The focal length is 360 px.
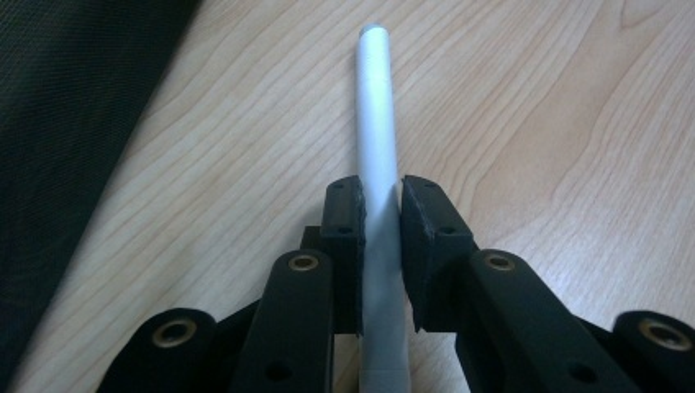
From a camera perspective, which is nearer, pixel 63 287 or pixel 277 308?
pixel 277 308

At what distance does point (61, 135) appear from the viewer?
0.324 ft

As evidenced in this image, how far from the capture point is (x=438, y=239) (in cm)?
7.5

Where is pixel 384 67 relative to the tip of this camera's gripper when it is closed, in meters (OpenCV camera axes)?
(0.002, -0.048, 0.001)

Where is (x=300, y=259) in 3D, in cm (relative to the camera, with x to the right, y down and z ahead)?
(-1.0, 1.4, 7.6)

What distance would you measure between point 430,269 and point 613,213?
8.0 centimetres

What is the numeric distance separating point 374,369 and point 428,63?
0.11 metres

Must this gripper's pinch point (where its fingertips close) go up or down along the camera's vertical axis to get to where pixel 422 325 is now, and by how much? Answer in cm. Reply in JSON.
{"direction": "down", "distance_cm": 2.3}

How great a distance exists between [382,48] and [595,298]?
103mm

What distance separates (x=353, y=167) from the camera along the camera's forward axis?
0.338ft

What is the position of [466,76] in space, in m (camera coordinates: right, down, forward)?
(0.047, -0.047, 0.138)

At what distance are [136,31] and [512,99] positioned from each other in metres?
0.14

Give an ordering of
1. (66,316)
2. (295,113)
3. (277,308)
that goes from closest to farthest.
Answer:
(277,308) → (66,316) → (295,113)

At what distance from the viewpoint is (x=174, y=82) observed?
0.14 meters

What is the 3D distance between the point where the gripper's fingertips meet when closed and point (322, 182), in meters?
0.02

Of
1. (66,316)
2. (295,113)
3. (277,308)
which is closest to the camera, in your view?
(277,308)

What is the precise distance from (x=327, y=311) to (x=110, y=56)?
0.11m

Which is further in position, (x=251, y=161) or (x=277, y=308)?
(x=251, y=161)

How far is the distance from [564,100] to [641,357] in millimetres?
107

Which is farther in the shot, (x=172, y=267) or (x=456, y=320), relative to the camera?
(x=172, y=267)

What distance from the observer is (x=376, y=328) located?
0.279 feet

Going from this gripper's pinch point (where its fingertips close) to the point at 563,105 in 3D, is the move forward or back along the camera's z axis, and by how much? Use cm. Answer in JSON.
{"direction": "forward", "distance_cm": 2.1}

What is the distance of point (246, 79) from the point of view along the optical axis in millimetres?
136

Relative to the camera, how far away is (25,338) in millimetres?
94

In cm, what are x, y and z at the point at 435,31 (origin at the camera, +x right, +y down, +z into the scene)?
(3.7, -6.9, 14.8)

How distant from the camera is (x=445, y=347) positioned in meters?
0.09

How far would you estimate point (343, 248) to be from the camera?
0.08 m
